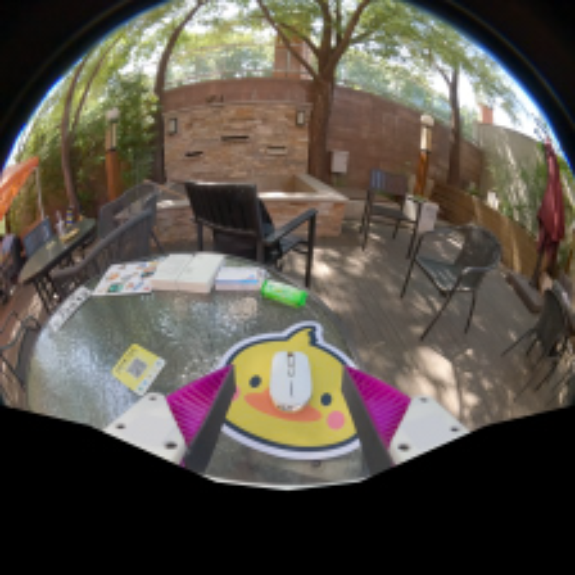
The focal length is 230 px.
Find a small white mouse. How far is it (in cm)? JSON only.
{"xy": [291, 381], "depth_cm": 28.1}
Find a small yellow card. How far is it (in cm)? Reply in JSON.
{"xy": [139, 368], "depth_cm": 29.2}
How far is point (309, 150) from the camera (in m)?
3.49
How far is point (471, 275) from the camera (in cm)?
114.1
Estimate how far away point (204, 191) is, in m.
0.91
